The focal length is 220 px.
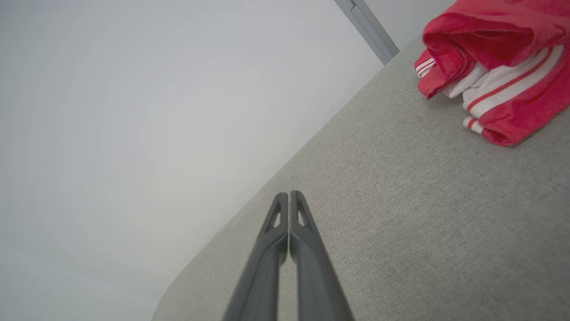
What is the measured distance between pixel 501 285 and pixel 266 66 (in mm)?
598

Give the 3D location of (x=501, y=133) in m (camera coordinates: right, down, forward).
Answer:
(0.173, -0.034, 0.170)

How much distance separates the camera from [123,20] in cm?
46.8

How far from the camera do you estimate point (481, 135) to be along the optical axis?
18.4 centimetres

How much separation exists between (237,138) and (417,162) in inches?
20.37

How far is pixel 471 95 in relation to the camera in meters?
0.185

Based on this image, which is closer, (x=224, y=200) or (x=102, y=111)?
(x=102, y=111)

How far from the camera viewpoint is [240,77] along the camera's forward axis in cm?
57.7

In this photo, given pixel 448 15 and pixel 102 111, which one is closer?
pixel 448 15

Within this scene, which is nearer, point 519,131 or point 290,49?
point 519,131

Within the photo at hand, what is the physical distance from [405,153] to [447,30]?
0.111 m

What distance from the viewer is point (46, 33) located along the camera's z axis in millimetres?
433

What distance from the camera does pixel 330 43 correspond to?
0.567 meters

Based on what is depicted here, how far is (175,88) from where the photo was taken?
1.858 feet

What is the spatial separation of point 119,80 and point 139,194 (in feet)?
1.043

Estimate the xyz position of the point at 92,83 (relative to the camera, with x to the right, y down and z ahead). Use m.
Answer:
(-0.460, -0.222, 0.507)

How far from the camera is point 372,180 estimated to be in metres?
0.244
